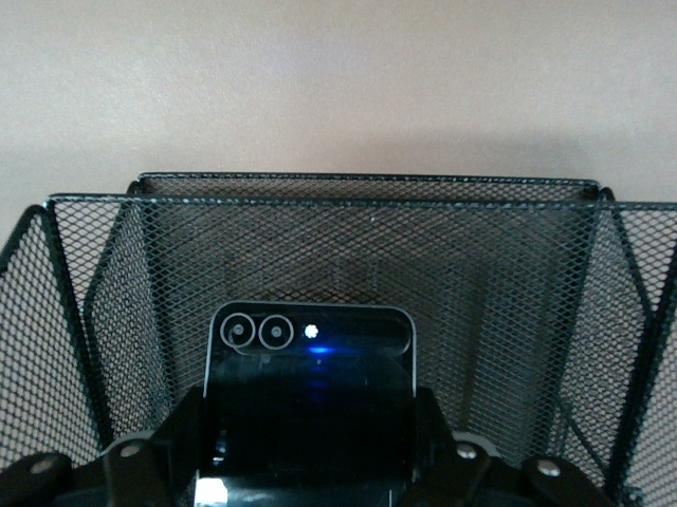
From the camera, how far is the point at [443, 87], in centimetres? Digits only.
19.8
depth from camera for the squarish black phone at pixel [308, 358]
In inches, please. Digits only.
5.7
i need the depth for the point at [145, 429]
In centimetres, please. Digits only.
23.0
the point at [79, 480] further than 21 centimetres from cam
no
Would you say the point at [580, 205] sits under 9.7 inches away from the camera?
yes
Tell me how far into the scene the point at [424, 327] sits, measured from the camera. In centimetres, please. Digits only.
23.8
